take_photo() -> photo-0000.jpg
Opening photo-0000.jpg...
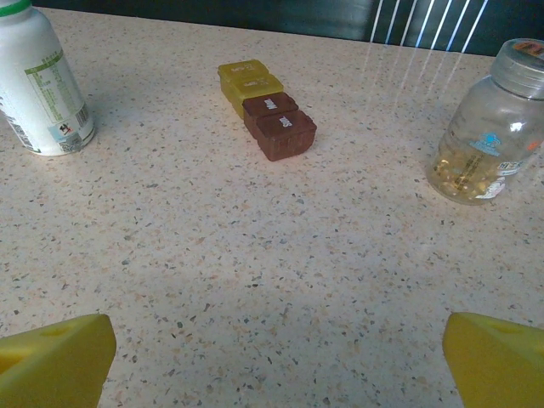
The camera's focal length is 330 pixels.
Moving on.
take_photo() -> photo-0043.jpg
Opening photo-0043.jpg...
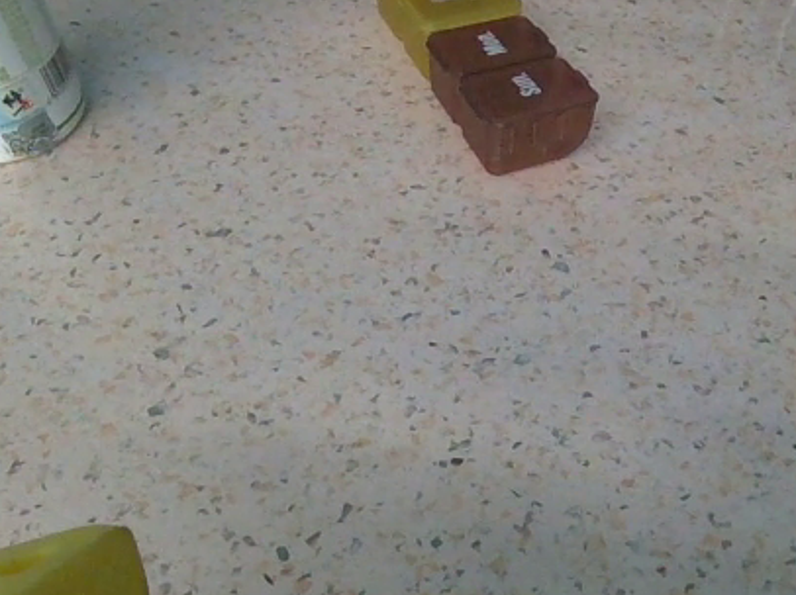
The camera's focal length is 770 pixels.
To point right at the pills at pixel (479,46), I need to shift 1 cm left and 3 cm up.
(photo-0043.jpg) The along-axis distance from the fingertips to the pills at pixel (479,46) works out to 20 cm.
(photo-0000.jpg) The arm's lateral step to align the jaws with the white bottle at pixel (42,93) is 15 cm left.
